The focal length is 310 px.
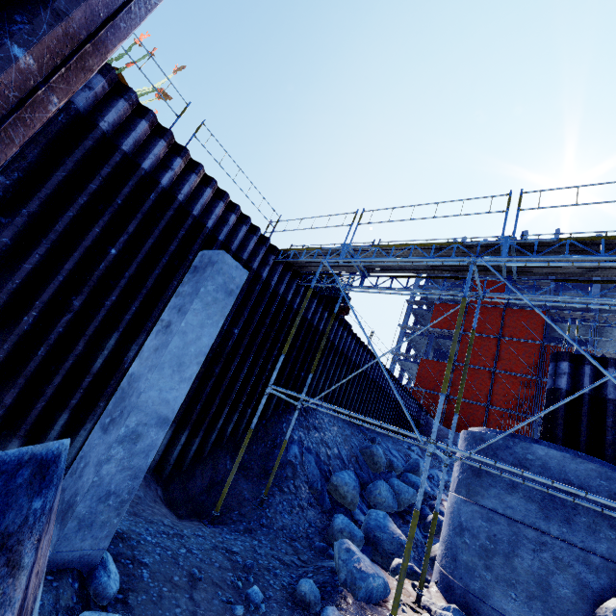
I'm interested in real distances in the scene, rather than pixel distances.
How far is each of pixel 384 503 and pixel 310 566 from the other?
6.02 metres

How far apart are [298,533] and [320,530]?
2.61 feet

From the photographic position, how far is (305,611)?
4715 millimetres

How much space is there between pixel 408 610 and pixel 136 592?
15.1 ft

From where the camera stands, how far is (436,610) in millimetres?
5434

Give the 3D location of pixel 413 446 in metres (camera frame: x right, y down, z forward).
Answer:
(6.83, 8.95, 19.97)

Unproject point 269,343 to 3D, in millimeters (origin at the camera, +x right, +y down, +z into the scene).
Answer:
(-1349, 1247, 10930)

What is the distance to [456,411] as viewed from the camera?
6.71 metres

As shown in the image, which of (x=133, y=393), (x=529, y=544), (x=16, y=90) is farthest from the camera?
(x=529, y=544)

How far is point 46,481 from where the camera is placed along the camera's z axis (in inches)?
71.6

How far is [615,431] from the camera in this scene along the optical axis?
8.32 m

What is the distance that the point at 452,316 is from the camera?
39031 mm

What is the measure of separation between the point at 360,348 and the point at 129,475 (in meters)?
13.3

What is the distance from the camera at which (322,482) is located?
10.1m

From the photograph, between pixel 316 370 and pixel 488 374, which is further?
pixel 488 374

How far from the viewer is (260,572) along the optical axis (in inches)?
214

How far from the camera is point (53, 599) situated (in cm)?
300

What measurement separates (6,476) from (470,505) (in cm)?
785

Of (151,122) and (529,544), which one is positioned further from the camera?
(151,122)

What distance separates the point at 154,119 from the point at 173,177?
127cm

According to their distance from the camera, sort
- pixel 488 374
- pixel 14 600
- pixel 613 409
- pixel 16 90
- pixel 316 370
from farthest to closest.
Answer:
pixel 488 374
pixel 316 370
pixel 613 409
pixel 16 90
pixel 14 600

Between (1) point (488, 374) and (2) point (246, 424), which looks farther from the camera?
(1) point (488, 374)

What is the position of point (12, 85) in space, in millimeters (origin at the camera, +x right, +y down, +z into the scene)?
(-2453, -1847, 2553)
